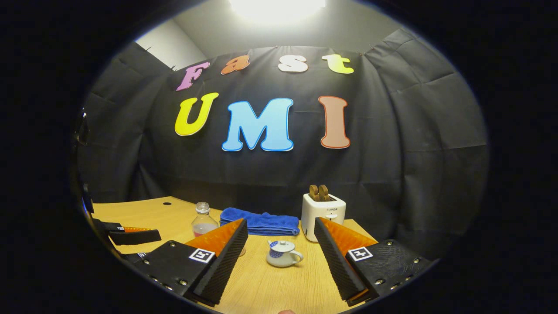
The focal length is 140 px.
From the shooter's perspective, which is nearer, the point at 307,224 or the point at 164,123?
the point at 307,224

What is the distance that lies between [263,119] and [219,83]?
18.37 inches

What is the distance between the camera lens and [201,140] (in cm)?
66.6

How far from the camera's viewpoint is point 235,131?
0.656 metres

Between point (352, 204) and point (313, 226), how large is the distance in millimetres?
328

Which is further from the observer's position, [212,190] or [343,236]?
[212,190]

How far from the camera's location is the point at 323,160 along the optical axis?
0.628 meters

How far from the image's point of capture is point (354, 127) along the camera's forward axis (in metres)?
0.628

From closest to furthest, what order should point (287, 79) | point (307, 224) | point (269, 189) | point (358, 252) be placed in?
point (358, 252)
point (307, 224)
point (269, 189)
point (287, 79)

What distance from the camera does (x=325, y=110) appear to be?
0.637m

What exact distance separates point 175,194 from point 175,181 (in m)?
0.108

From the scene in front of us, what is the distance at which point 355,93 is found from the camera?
0.643 meters

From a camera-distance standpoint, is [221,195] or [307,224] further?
[221,195]

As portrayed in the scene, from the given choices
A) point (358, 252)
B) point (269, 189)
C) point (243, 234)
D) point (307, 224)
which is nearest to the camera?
point (358, 252)

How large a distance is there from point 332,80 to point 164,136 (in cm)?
113.0

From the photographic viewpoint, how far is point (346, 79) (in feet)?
2.158

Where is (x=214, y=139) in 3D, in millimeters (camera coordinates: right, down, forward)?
(-339, -124, 662)

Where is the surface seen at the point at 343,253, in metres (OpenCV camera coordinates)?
(0.045, 0.074, 0.069)

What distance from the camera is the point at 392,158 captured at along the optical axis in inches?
19.71

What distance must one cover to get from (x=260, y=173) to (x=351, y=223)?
0.515 meters

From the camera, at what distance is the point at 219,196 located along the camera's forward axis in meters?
0.654

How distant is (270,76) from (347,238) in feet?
2.965

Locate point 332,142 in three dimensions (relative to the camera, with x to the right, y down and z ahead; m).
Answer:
(0.256, -0.099, 0.628)
